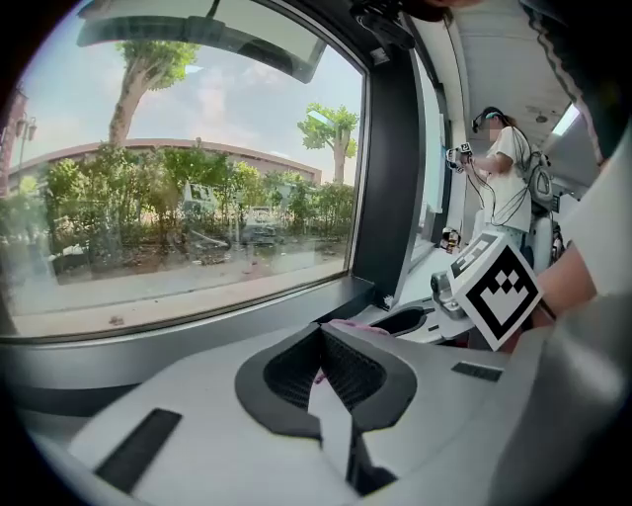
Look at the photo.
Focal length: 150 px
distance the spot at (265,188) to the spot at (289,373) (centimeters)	22
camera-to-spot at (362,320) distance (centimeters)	27
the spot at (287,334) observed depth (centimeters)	9
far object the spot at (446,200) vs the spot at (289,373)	spot at (446,200)
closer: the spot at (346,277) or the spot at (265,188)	spot at (265,188)
